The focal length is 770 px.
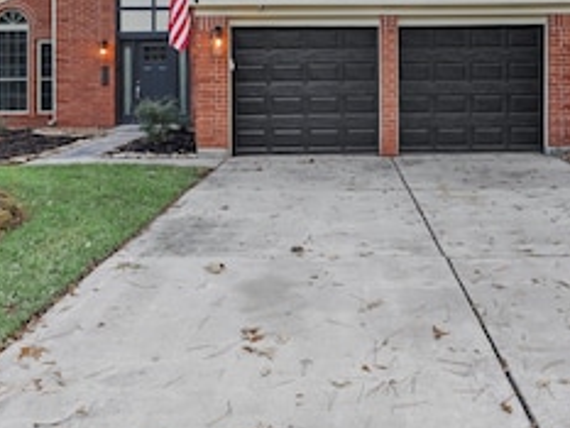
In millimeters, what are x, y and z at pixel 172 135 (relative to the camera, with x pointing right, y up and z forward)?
(-1931, 1403, 13527)

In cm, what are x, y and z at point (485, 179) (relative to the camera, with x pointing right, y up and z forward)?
(245, 43, 927)

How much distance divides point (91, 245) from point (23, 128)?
13.0 m

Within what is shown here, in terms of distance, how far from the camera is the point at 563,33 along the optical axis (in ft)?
37.8

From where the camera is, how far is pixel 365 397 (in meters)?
3.29

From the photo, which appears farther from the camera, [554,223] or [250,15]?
[250,15]

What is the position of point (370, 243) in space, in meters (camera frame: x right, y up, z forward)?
(0.68, -0.21, 6.05)

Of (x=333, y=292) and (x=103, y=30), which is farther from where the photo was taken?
(x=103, y=30)

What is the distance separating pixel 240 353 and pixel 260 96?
8.75 meters

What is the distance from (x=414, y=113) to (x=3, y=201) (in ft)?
22.3

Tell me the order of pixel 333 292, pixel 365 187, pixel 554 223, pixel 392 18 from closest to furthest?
pixel 333 292 → pixel 554 223 → pixel 365 187 → pixel 392 18

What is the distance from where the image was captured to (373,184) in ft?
29.8

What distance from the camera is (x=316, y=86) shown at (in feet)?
39.8

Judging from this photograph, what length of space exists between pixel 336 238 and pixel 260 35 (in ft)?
21.7

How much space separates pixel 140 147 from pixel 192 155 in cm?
127

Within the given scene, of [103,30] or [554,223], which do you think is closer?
[554,223]

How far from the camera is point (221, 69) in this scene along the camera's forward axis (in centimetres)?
1201

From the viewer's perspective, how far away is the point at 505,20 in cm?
1162

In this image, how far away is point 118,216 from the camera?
719 centimetres

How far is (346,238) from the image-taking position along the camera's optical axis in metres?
6.25

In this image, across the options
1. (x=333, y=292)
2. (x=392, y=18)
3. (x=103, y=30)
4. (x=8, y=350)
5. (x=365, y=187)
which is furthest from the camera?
(x=103, y=30)

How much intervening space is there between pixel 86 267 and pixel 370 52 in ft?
25.0

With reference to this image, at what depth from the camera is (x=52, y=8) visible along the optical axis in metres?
17.5
